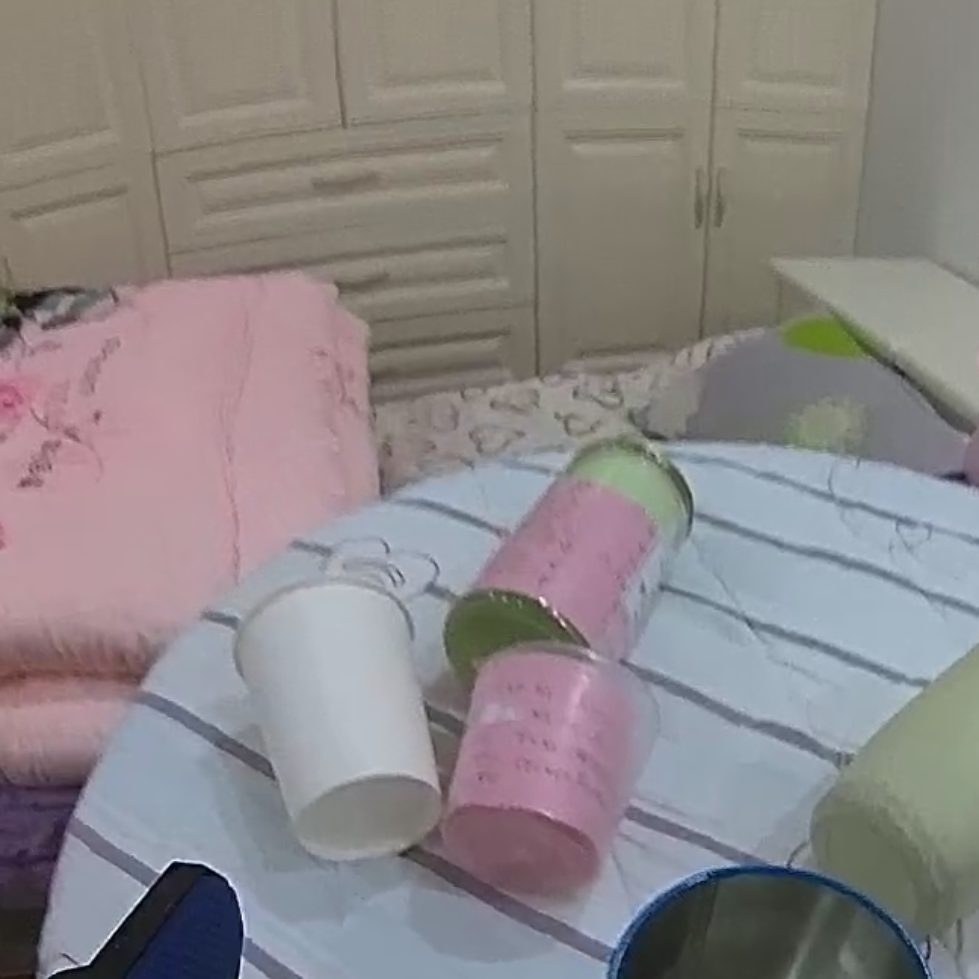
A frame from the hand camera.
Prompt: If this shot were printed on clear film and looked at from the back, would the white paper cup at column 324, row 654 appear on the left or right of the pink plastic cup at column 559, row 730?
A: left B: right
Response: B

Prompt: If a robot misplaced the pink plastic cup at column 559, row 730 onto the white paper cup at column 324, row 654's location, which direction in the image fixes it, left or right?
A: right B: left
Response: A

